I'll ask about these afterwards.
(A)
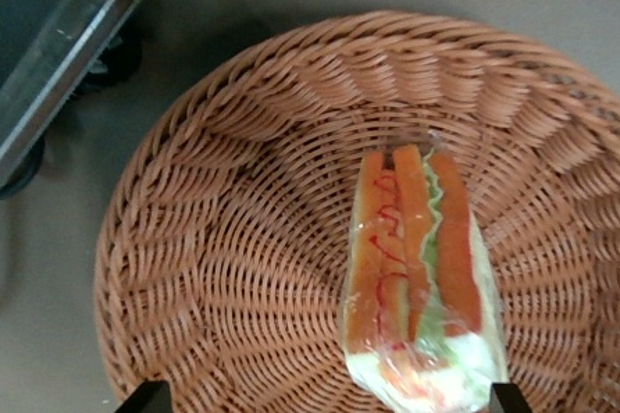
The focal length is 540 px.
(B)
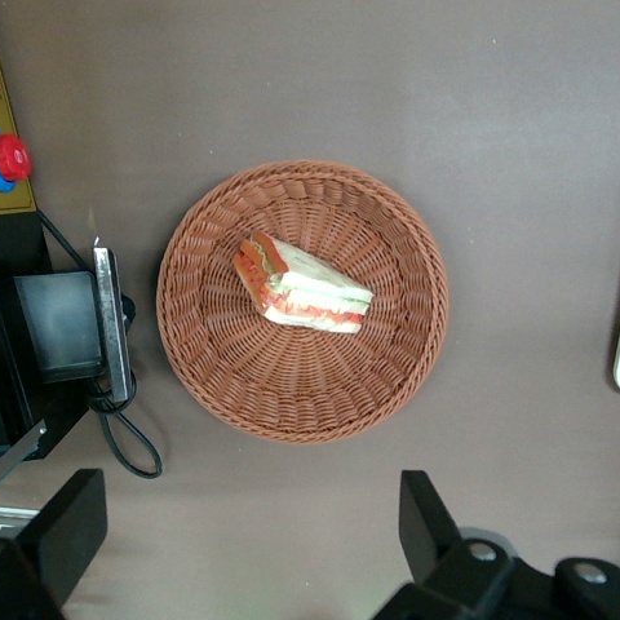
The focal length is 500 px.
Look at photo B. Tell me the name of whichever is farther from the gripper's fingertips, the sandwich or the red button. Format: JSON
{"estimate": "red button"}
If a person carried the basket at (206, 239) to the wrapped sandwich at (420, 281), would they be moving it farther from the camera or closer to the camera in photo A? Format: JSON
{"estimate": "closer"}
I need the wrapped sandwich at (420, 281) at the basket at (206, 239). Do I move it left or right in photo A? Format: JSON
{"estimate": "left"}
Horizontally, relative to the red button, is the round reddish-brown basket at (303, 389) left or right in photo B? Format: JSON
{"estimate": "right"}
